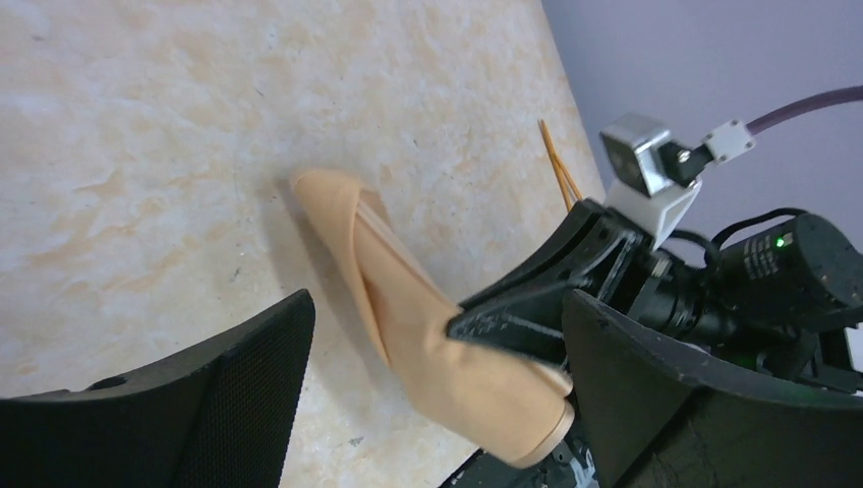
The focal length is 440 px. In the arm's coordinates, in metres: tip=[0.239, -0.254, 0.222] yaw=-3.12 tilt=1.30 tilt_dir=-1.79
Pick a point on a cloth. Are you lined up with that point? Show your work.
Cloth: at (490, 393)
Where the gripper would land if lowered straight down: (238, 348)
Offset right in the picture ≈ 0.127 m
Offset up in the picture ≈ -0.029 m
Picture right, in the arm's axes = (cos(yaw), sin(yaw)) = (cos(-3.12), sin(-3.12)) = (-1.000, -0.022)
Picture up, in the arm's axes = (-sin(yaw), cos(yaw)) = (0.022, -1.000)
Move = offset right * picture right + offset up * picture up = 0.127 * (-1.000, -0.022) + (-0.029) * (0.022, -1.000) = (-0.128, 0.026) m
New position = tip + move = (0.239, -0.254) + (-0.128, 0.026) = (0.111, -0.228) m
Distance to move = sqrt((-0.128)^2 + 0.026^2) = 0.131 m
Lined up (within 0.02 m)? 0.131 >= 0.02, so no
